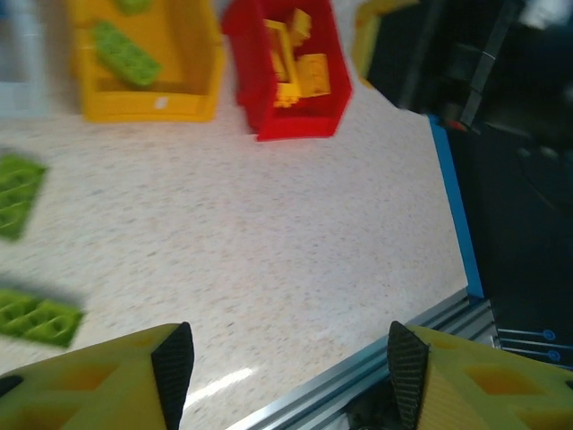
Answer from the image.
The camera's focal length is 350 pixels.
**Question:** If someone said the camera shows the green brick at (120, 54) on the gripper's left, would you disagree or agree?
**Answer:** agree

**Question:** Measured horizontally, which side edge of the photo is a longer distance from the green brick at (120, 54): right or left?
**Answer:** right

